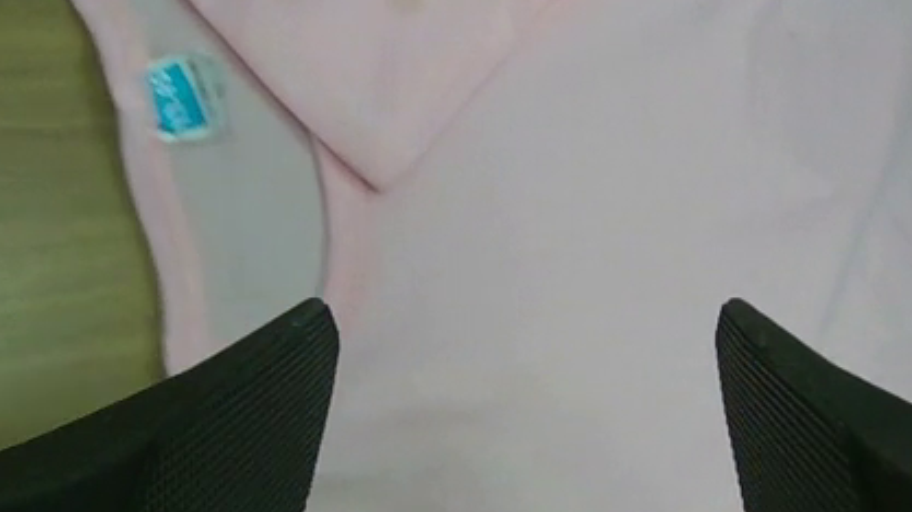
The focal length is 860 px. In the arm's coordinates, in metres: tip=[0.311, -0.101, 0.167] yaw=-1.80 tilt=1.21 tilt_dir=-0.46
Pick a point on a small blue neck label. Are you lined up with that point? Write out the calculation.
Small blue neck label: at (184, 84)
Where the gripper would land if lowered vertically: (297, 376)
Error right in the picture ≈ -0.043 m
Error up in the picture ≈ 0.088 m
Picture right, in the arm's axes = (cos(yaw), sin(yaw)) = (cos(-1.80), sin(-1.80)) = (-0.227, -0.974)
Picture up, in the arm's axes = (-sin(yaw), cos(yaw)) = (0.974, -0.227)
Move = error right × picture right + error up × picture up = -0.043 × (-0.227, -0.974) + 0.088 × (0.974, -0.227) = (0.095, 0.022) m
Target = tip + move = (0.311, -0.101) + (0.095, 0.022) = (0.406, -0.079) m
Distance to move = √(0.095² + 0.022²) = 0.098 m
Lined up (within 0.02 m)? 0.098 ≥ 0.02, so no
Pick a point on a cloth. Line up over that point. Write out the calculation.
Cloth: at (606, 25)
Where the gripper would land if lowered vertically: (297, 376)
Error right in the picture ≈ 0.117 m
Error up in the picture ≈ 0.151 m
Picture right, in the arm's axes = (cos(yaw), sin(yaw)) = (cos(-1.80), sin(-1.80)) = (-0.227, -0.974)
Picture up, in the arm's axes = (-sin(yaw), cos(yaw)) = (0.974, -0.227)
Move = error right × picture right + error up × picture up = 0.117 × (-0.227, -0.974) + 0.151 × (0.974, -0.227) = (0.121, -0.148) m
Target = tip + move = (0.311, -0.101) + (0.121, -0.148) = (0.432, -0.249) m
Distance to move = √(0.121² + (-0.148)²) = 0.191 m
Lined up already (within 0.02 m)? 0.191 ≥ 0.02, so no
